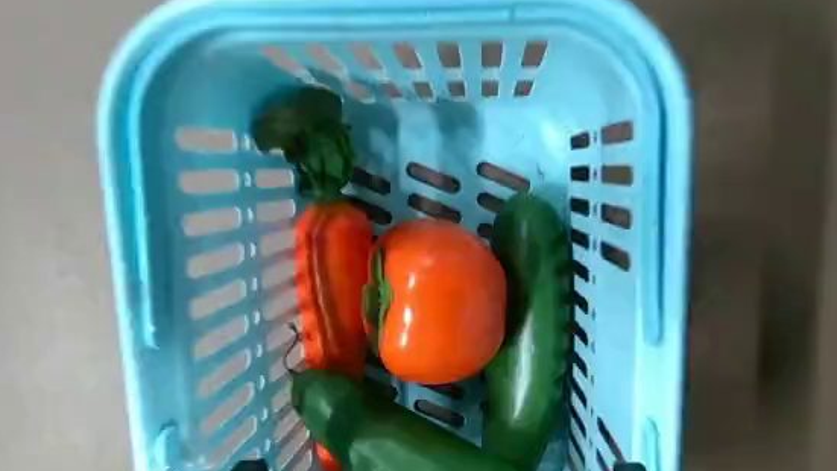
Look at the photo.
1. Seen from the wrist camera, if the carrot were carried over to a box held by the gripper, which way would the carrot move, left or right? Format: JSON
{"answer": "right"}
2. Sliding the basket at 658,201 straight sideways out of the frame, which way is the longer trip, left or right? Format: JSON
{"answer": "left"}
